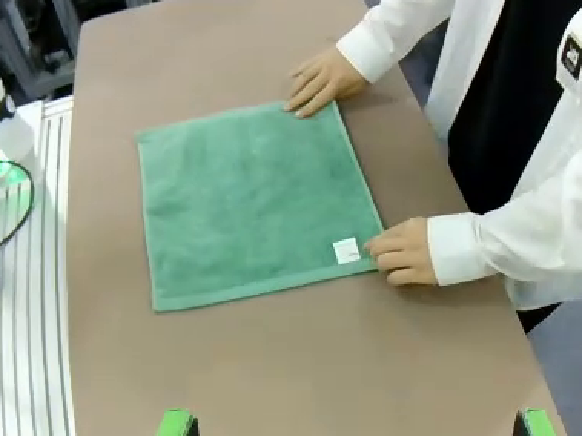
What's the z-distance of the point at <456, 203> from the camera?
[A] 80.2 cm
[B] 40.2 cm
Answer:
A
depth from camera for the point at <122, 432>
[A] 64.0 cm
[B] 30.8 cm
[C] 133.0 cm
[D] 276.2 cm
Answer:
A
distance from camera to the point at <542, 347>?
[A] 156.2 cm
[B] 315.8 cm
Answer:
A
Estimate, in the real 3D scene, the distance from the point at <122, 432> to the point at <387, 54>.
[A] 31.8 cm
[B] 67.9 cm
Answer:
B
